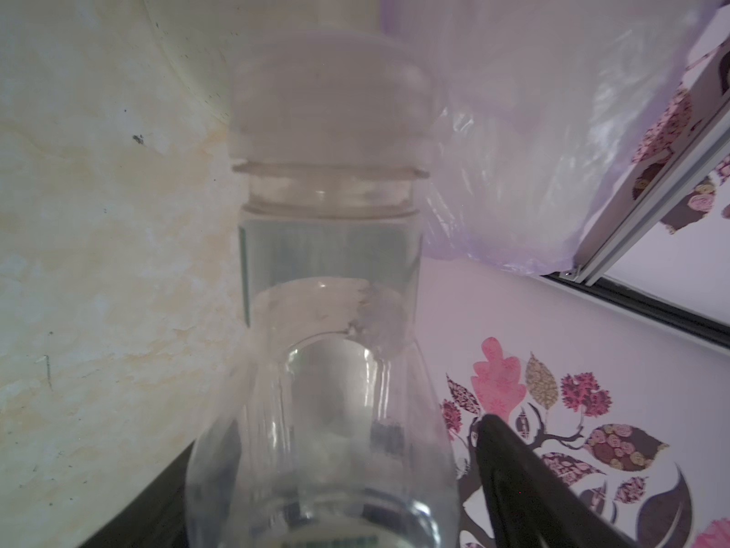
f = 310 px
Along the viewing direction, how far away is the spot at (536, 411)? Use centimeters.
About 64.8 cm.
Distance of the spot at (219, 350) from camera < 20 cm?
no
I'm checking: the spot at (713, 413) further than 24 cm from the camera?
yes
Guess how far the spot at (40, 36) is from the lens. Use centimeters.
About 17.2 cm from the camera.
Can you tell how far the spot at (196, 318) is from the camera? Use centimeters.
Estimated at 35.1 cm.
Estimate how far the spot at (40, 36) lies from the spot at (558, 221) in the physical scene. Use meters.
The distance is about 0.298 m.
